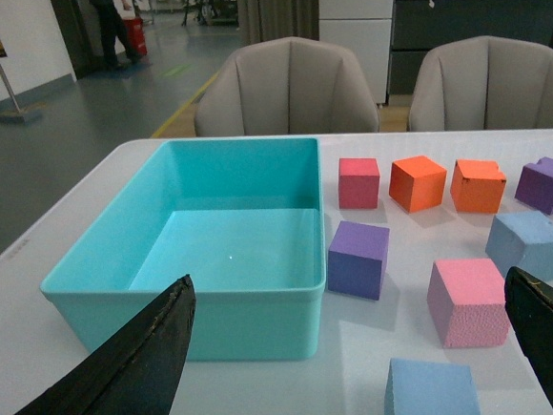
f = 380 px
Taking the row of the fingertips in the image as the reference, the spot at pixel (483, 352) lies below it.
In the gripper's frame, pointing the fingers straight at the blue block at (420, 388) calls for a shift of 2.9 inches to the right and 7.3 inches down.
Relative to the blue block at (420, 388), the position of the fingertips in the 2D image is higher.
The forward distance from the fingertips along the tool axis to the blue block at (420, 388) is 3.4 inches.
